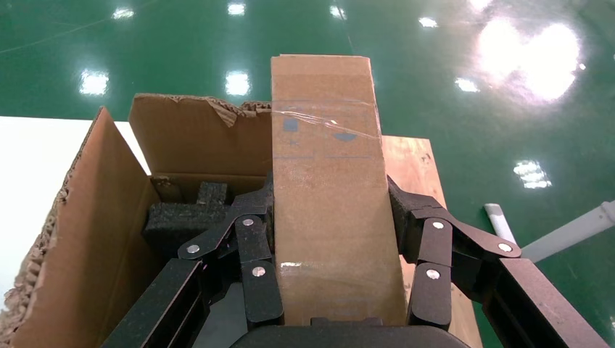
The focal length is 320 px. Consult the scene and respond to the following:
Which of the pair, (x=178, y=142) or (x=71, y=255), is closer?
(x=71, y=255)

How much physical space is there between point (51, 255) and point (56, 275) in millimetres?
18

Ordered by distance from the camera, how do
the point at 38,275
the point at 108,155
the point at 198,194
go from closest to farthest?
the point at 38,275 → the point at 108,155 → the point at 198,194

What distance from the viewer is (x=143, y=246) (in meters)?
0.455

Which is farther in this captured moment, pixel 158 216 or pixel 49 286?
pixel 158 216

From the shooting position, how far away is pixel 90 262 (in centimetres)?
32.2

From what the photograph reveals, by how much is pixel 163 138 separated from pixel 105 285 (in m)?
0.190

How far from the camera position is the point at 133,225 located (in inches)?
16.49

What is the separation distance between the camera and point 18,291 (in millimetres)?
243

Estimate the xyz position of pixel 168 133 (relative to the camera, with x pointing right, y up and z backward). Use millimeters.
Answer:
(-186, 58, -415)

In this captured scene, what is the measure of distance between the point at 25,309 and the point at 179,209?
0.223 m

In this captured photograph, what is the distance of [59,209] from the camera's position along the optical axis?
0.905ft

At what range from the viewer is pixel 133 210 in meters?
0.418

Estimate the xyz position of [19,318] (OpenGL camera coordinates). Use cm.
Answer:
(-21.9, -10.6, -23.6)

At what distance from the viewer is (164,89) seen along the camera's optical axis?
1646 mm

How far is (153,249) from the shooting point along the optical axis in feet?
1.574

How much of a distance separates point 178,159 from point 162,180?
56mm
